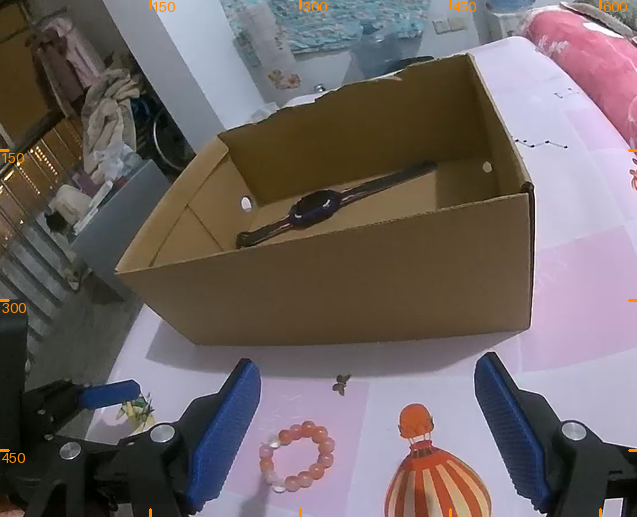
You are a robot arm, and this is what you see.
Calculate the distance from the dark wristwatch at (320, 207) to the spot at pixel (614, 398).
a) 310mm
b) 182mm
a)

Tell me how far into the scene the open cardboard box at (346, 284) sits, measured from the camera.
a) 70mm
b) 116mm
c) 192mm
c)

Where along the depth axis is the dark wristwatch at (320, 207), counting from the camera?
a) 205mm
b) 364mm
b)

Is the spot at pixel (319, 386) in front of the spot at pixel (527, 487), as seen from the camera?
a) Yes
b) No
b)

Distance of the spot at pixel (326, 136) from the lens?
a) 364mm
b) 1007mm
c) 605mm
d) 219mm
a)

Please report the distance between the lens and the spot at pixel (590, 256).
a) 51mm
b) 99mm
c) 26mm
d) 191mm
d)

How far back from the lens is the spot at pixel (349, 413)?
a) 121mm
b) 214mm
b)

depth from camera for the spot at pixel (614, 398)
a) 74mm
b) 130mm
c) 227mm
b)

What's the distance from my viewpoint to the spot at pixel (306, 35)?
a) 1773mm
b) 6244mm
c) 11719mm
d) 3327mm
a)

